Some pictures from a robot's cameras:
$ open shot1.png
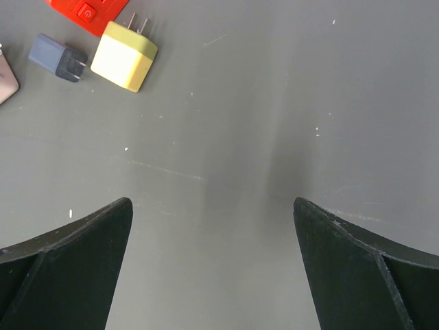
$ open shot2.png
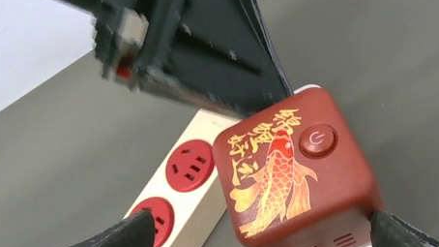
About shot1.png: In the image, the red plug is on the left.
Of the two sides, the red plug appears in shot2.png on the right.
